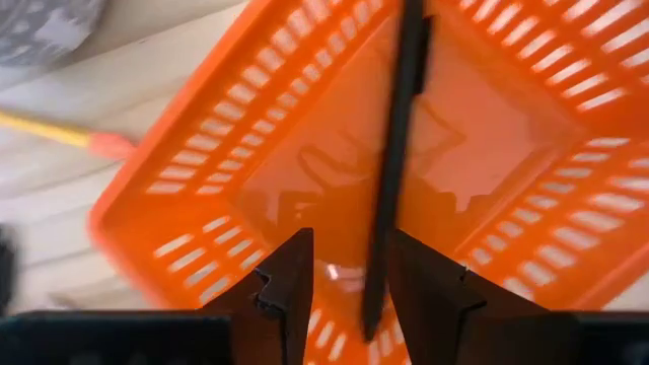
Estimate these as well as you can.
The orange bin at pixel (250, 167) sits 5.8 cm from the gripper's fingertips.
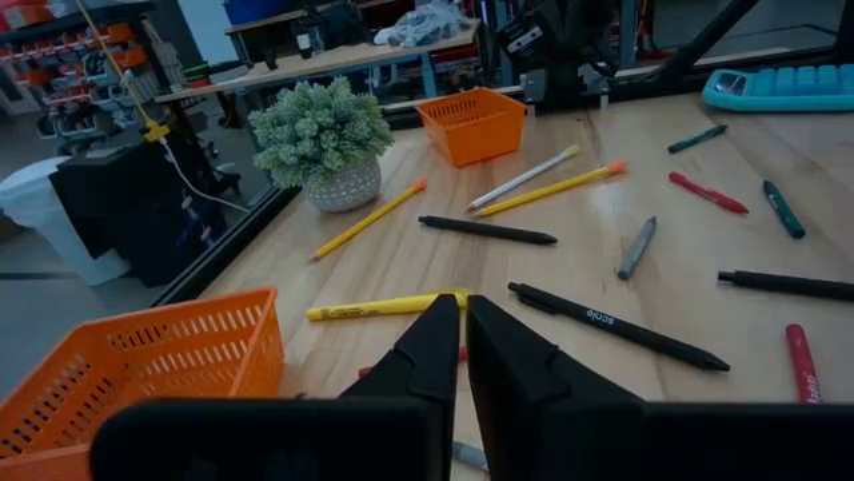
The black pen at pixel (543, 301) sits 21.0 cm from the gripper's fingertips.
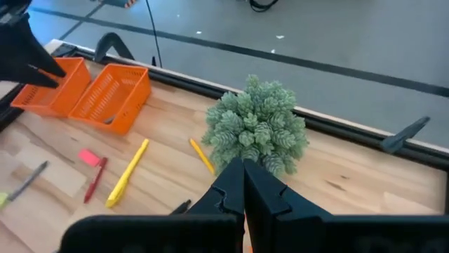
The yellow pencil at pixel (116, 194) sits 35.5 cm from the gripper's fingertips.
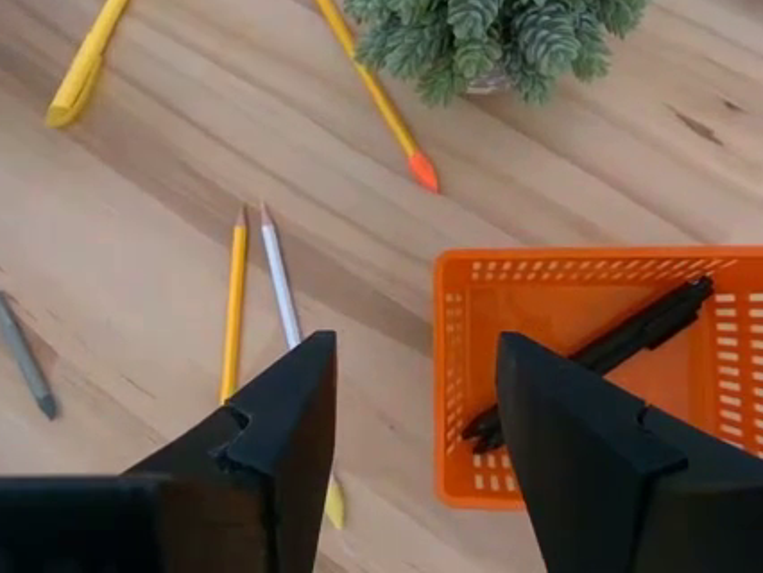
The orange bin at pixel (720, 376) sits 24.7 cm from the gripper's fingertips.
